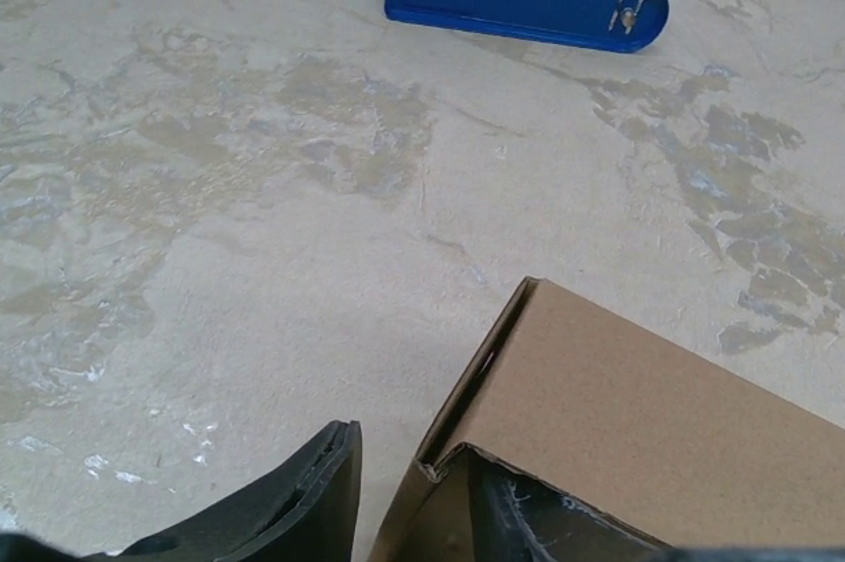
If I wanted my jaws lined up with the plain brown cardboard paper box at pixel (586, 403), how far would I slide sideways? Right 33 mm.
